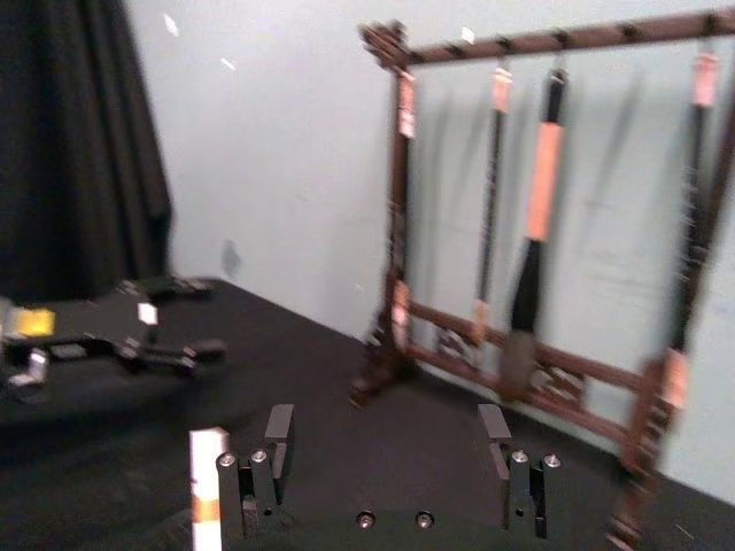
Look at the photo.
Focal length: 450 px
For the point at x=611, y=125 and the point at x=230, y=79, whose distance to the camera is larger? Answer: the point at x=230, y=79
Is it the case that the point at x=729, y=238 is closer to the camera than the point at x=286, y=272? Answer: yes
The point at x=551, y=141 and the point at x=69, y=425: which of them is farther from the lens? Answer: the point at x=69, y=425
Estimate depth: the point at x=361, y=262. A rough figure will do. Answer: 0.58 m
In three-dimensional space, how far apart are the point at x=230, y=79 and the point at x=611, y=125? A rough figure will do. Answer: 0.57 m
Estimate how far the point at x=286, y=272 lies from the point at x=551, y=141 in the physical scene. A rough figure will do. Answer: 0.48 m
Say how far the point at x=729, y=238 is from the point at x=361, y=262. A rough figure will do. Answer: 0.38 m
